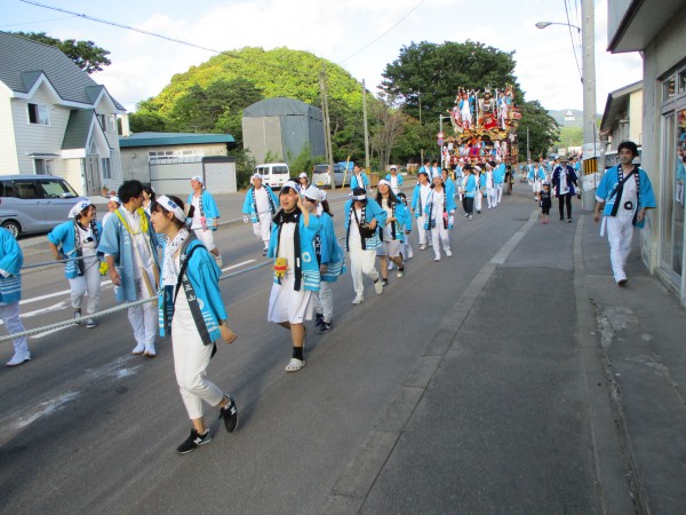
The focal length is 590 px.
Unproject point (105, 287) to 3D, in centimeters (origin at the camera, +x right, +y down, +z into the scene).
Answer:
(-427, 54, 1055)

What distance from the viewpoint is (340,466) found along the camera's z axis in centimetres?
388

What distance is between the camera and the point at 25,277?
12188 millimetres

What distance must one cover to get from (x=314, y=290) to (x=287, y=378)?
0.88 metres

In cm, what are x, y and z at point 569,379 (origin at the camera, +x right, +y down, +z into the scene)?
(200, 107, 518)

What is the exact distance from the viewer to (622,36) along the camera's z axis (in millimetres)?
8117

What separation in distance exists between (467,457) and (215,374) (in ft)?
8.98

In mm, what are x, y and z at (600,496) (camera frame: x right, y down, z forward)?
(1499, 1386, 3412)

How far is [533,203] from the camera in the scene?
86.1 feet

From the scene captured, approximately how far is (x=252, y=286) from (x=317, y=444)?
592 centimetres

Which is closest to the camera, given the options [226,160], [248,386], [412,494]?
[412,494]

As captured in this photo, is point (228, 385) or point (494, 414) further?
point (228, 385)

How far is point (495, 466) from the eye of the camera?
3781mm

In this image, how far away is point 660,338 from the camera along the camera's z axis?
5.77m

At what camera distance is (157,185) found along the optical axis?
141 ft

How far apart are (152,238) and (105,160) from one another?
3164cm

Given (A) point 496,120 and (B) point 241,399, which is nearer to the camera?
(B) point 241,399

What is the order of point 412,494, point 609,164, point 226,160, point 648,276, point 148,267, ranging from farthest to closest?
point 226,160 → point 609,164 → point 648,276 → point 148,267 → point 412,494

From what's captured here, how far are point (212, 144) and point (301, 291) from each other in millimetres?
42304

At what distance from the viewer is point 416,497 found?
3475 millimetres

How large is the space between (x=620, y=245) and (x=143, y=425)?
651 centimetres

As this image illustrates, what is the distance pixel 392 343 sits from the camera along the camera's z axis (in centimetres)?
644

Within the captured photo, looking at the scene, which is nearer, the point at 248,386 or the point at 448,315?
the point at 248,386
